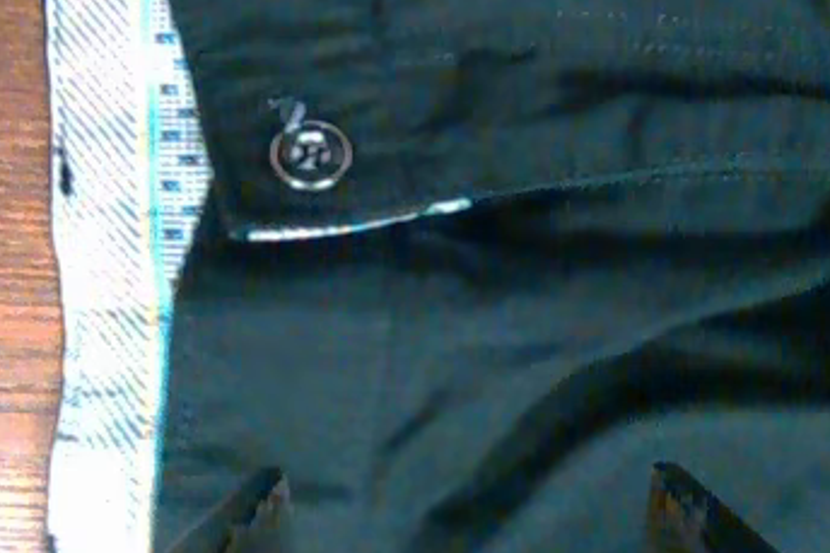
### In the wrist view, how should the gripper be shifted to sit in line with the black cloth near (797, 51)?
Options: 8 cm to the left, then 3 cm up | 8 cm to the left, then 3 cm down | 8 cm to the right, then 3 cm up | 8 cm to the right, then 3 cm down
8 cm to the right, then 3 cm up

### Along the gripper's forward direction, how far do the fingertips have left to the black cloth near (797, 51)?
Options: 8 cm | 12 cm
12 cm

